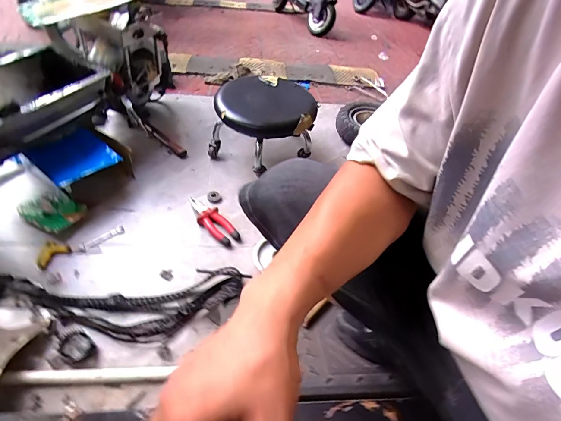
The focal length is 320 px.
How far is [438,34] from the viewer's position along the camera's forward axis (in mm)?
265

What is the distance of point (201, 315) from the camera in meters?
0.714

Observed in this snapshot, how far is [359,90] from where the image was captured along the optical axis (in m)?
1.604

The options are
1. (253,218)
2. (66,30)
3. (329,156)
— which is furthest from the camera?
(66,30)

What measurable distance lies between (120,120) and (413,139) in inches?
46.34

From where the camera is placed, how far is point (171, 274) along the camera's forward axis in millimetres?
787

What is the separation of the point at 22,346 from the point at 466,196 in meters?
0.775

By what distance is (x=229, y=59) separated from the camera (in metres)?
1.883

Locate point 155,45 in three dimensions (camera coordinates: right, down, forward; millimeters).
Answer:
(-420, -554, 1086)

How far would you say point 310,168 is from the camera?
456mm

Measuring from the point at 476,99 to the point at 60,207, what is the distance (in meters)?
0.935

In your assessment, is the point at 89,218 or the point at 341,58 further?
the point at 341,58

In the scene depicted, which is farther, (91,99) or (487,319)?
(91,99)

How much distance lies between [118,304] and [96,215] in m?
0.303

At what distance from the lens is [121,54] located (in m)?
1.062

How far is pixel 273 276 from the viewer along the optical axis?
27.5 cm

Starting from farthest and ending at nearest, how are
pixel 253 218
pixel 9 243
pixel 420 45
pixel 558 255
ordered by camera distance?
1. pixel 420 45
2. pixel 9 243
3. pixel 253 218
4. pixel 558 255

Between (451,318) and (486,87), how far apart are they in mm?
196

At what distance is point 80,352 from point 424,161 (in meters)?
0.700

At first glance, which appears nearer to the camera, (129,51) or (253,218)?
(253,218)

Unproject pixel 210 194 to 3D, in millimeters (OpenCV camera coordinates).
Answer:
(-207, -48, 966)

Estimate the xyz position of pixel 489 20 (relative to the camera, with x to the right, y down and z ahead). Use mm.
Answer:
(138, -125, 213)

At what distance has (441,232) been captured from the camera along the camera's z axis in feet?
1.079
